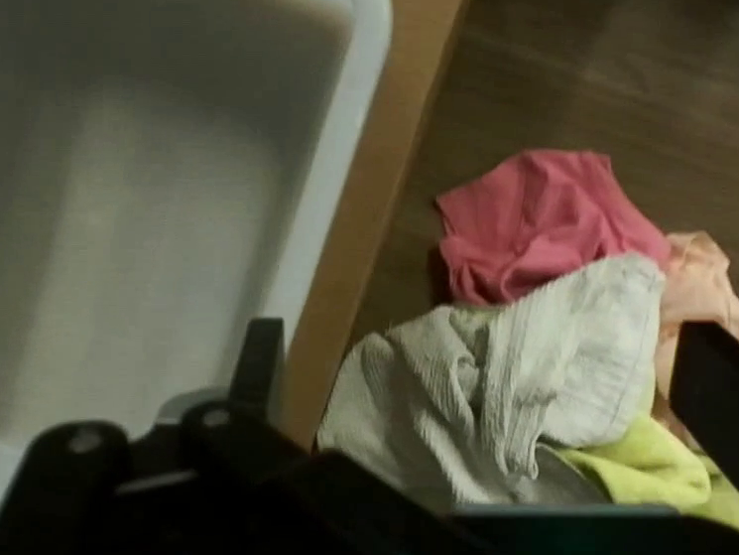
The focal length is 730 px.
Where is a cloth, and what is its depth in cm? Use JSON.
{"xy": [542, 217], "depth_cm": 60.3}
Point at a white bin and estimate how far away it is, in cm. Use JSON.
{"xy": [57, 66], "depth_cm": 36.9}
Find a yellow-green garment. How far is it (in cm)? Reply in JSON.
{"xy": [647, 471], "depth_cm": 55.7}
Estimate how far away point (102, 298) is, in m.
0.425
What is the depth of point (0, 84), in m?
0.367
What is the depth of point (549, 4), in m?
0.586
